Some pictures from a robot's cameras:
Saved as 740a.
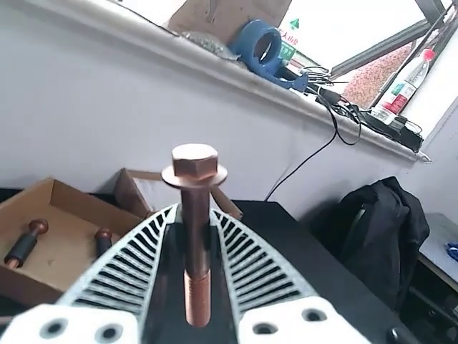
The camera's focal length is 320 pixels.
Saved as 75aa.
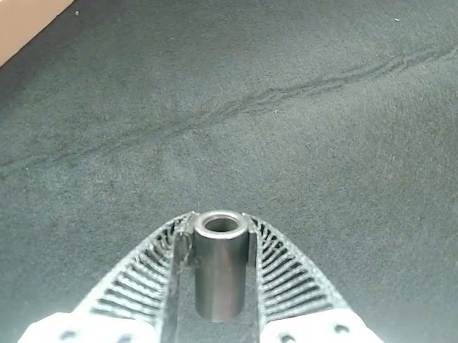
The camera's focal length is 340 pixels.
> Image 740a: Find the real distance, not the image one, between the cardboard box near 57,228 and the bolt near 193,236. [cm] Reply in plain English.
About 40.5cm.
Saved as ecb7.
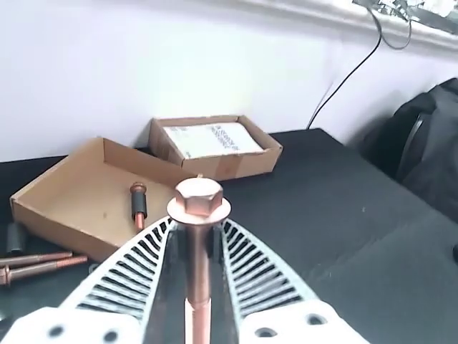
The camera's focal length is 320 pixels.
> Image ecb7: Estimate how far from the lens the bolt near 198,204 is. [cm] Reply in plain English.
Its depth is about 11.7cm.
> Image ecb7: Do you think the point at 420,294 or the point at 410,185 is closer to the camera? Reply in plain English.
The closer one is the point at 420,294.
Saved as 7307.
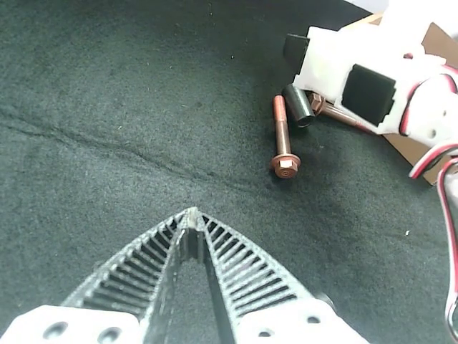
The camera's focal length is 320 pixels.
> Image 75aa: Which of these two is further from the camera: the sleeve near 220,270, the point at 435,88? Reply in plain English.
The point at 435,88 lies farther out.
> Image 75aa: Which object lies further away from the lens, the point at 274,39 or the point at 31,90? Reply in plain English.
The point at 274,39 sits farther back.
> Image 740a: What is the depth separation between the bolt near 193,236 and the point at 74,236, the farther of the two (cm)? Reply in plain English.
33.6cm behind.
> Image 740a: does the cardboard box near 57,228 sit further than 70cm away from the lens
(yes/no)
No
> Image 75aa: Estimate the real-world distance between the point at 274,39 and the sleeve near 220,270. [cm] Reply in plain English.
roughly 25.1cm
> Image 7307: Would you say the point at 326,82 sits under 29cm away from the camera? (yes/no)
Yes
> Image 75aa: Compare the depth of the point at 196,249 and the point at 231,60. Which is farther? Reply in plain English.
The point at 231,60 is deeper.
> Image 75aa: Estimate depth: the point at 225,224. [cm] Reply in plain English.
Depth: 12.9cm.
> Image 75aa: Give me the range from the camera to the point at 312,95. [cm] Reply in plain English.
The camera is 28.7cm from the point at 312,95.
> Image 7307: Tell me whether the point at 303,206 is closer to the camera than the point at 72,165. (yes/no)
No
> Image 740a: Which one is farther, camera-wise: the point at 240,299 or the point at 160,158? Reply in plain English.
The point at 160,158, by depth.
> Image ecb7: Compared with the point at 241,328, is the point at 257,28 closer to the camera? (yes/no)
No
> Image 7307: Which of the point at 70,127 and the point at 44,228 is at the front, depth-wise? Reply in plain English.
The point at 44,228, I think.
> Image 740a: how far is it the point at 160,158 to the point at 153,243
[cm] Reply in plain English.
Approximately 52.8cm.
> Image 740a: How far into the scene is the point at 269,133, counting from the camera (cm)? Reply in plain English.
Approximately 77.1cm.
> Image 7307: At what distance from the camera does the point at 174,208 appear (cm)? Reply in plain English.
That's 19.5cm.
